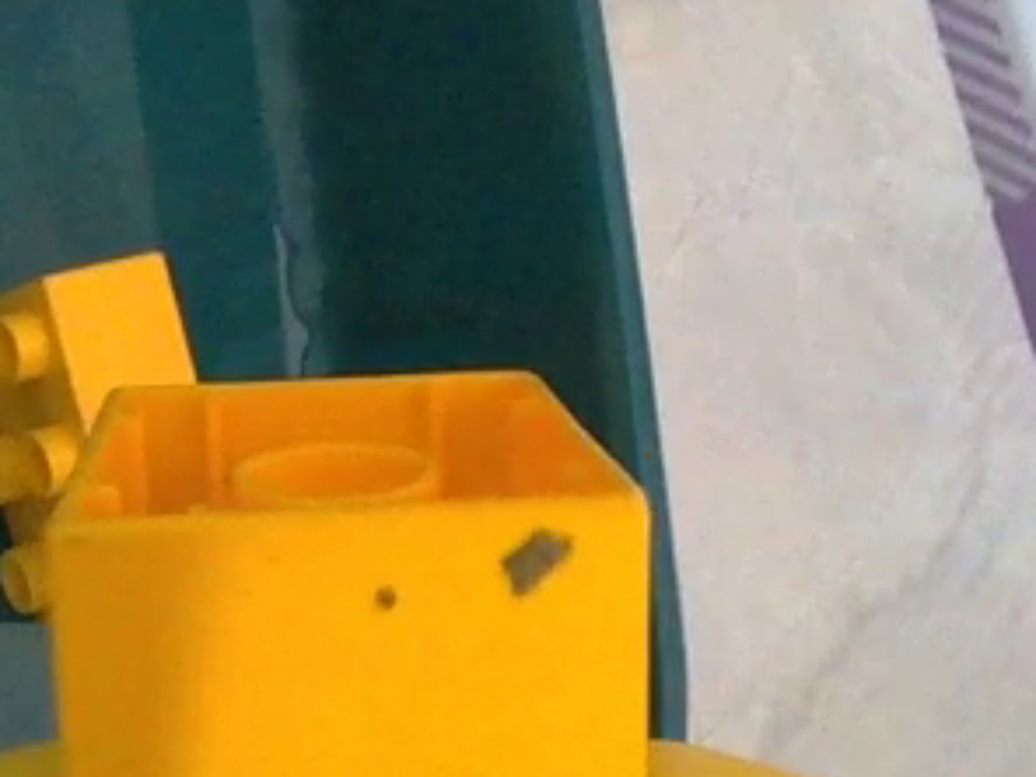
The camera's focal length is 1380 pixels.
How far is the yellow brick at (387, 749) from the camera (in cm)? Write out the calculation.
True span ≈ 3.1 cm
Edges: (61, 749), (649, 749)
Span in pixels = 649 − 61 = 588 px
Depth = focal length × true span ÷ span in pixels = 1380 × 3.1 ÷ 588 = 7.3 cm
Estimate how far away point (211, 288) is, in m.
0.233
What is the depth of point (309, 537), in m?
0.070
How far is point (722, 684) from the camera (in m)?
0.303
